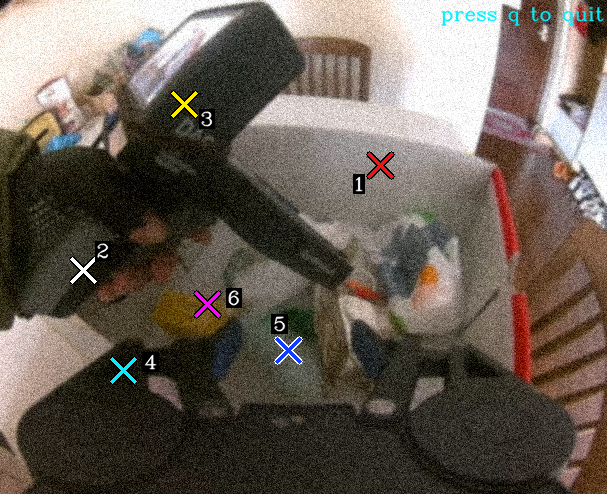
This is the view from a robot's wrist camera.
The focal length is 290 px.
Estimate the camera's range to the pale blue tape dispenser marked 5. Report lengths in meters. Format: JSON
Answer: {"answer_m": 0.218}
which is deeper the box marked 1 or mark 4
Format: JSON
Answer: {"answer": "box marked 1"}
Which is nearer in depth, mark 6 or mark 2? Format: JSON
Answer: {"answer": "mark 2"}
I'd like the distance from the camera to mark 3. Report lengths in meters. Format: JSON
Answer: {"answer_m": 0.083}
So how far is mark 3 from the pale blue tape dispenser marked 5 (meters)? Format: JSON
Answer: {"answer_m": 0.190}
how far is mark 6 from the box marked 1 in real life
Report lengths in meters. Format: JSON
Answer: {"answer_m": 0.185}
